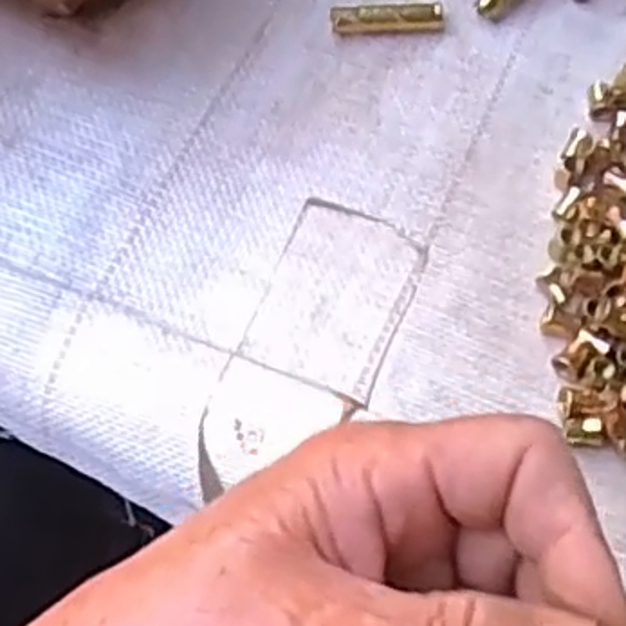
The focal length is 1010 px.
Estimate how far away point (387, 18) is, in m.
0.357
